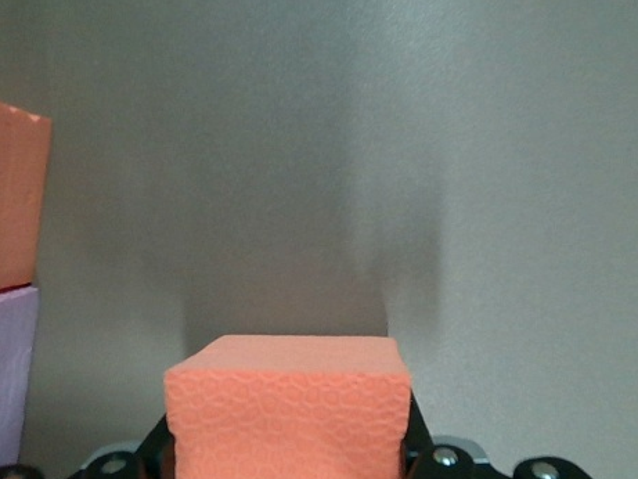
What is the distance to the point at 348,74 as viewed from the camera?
190 mm

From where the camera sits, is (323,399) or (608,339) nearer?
(323,399)

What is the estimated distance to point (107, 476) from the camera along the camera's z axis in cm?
11.2

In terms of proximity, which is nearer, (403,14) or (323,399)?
(323,399)

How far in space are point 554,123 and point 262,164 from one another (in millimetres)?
107

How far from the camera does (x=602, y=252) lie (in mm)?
191

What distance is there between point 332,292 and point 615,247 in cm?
10.4

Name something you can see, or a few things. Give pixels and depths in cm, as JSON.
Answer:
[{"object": "orange block", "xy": [284, 428], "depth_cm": 13.0}]

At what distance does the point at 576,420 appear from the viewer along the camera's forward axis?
0.193m

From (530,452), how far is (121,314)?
0.508 feet

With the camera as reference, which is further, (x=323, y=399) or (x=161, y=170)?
(x=161, y=170)

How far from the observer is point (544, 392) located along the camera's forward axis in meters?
0.193

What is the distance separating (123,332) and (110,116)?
78mm

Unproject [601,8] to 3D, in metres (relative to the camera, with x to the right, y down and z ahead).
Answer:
(0.104, -0.085, 0.188)

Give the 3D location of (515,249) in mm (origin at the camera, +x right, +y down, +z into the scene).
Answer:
(71, 4, 191)

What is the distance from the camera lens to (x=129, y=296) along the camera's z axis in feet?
0.638

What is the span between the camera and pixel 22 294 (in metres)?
0.184

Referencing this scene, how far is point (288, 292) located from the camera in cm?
19.3
